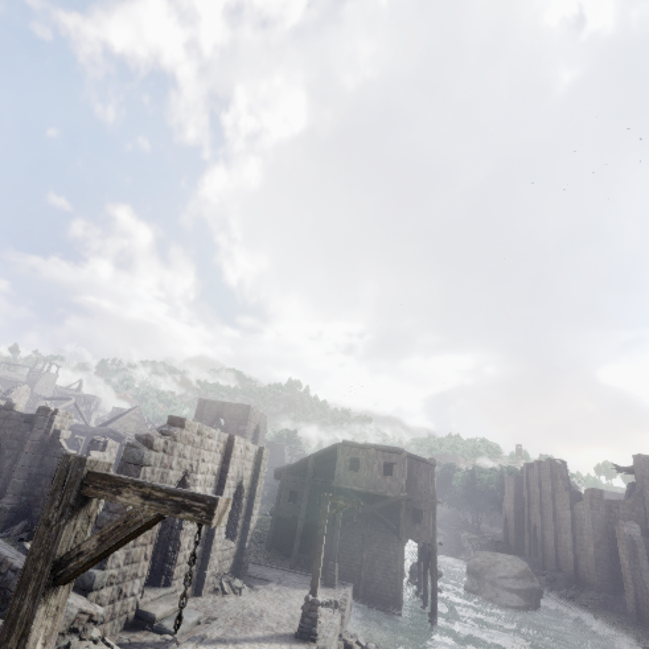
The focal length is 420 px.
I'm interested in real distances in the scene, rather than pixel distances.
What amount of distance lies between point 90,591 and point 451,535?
270 ft

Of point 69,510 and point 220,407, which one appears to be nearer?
point 69,510

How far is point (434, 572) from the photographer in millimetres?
29283

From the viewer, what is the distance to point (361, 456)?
30.5 metres

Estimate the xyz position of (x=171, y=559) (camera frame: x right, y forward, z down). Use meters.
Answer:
(-5.79, 15.57, 8.85)

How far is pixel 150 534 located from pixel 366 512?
63.5 ft

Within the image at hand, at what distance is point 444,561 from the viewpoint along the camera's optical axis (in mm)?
57063

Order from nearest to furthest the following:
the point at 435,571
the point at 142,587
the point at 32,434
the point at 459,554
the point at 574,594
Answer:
1. the point at 142,587
2. the point at 32,434
3. the point at 435,571
4. the point at 574,594
5. the point at 459,554

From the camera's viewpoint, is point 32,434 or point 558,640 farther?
point 558,640

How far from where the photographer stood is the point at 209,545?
18167 millimetres

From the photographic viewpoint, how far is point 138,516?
3.08 m

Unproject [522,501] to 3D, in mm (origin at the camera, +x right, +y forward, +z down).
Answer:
(29652, 66519, 27044)

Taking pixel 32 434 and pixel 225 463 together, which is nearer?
pixel 225 463

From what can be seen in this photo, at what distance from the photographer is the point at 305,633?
15.1 meters

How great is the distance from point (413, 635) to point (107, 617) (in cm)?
1963

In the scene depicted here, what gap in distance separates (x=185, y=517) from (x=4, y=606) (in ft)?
36.8

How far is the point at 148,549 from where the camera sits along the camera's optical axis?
541 inches

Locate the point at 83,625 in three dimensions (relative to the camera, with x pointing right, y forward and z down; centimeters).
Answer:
(-591, 1006, 739)

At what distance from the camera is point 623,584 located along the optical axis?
40.8m

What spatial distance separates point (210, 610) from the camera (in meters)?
16.2

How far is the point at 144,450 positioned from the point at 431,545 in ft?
79.0

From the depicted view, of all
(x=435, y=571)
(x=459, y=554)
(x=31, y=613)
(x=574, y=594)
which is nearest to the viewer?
(x=31, y=613)

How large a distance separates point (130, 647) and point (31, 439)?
13595mm
